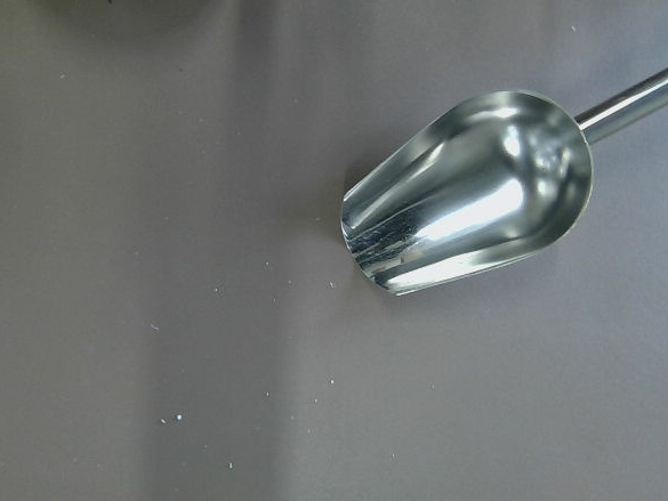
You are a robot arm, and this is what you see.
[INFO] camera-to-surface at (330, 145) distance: 33.8 cm
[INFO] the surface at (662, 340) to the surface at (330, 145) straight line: 24.4 cm
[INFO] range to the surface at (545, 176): 30.4 cm
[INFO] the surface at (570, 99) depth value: 33.2 cm
